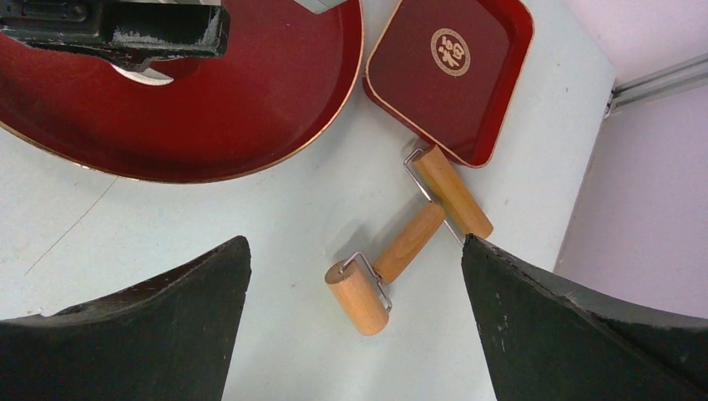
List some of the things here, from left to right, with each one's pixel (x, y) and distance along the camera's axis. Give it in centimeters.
red round tray: [286, 71]; 31.0 cm
wooden dough roller: [367, 308]; 28.1 cm
red square tray: [449, 71]; 39.0 cm

